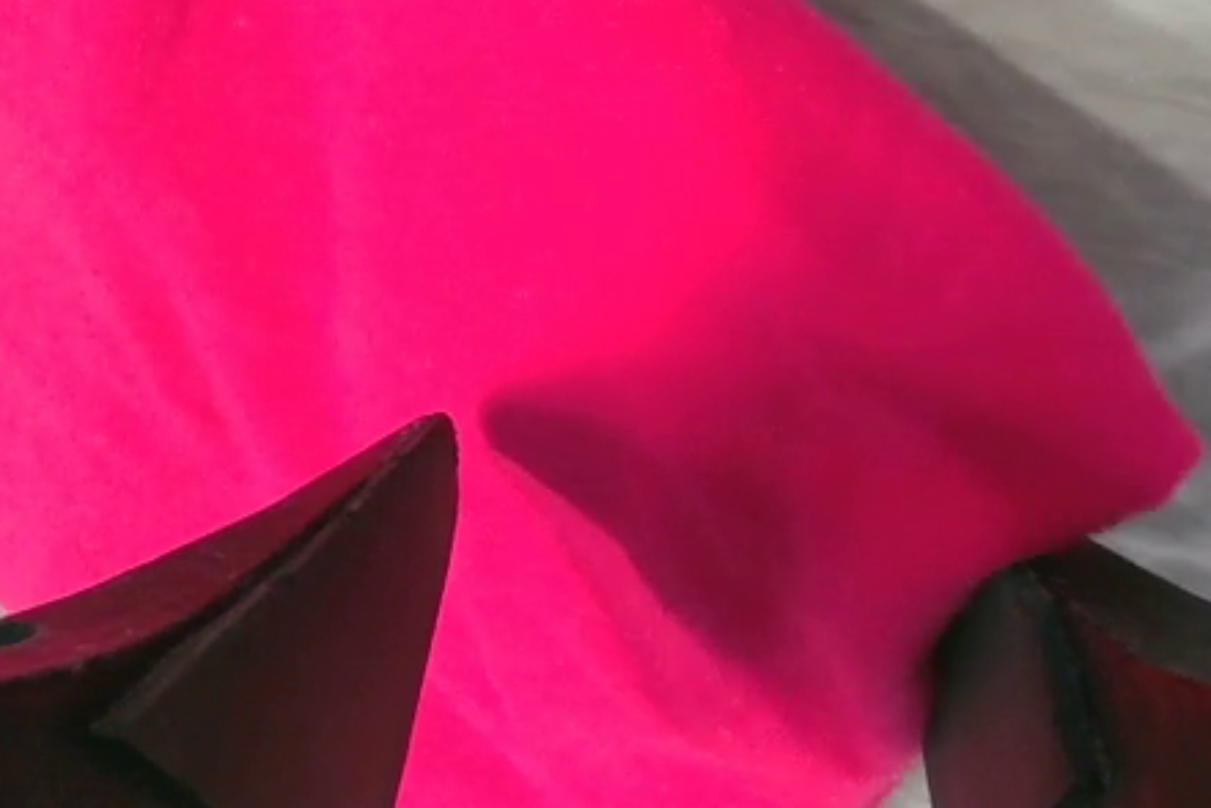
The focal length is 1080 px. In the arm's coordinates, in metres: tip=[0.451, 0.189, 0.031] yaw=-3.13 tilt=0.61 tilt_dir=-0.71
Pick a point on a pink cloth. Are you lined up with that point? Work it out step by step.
Pink cloth: at (273, 108)
Going straight down, the gripper lands at: (666, 441)
Gap right in the image ≈ -0.068 m
Gap up in the image ≈ 0.038 m
Image right, in the arm's axes = (cos(yaw), sin(yaw)) = (cos(-3.13), sin(-3.13)) = (-1.000, -0.012)
Image up, in the arm's axes = (-sin(yaw), cos(yaw)) = (0.012, -1.000)
Move = gap right · image right + gap up · image up = -0.068 · (-1.000, -0.012) + 0.038 · (0.012, -1.000) = (0.068, -0.037) m
New position = tip + move = (0.451, 0.189) + (0.068, -0.037) = (0.519, 0.152) m
Distance to move = √(0.068² + (-0.037)²) = 0.077 m
Lined up (within 0.02 m)? 0.077 ≥ 0.02, so no
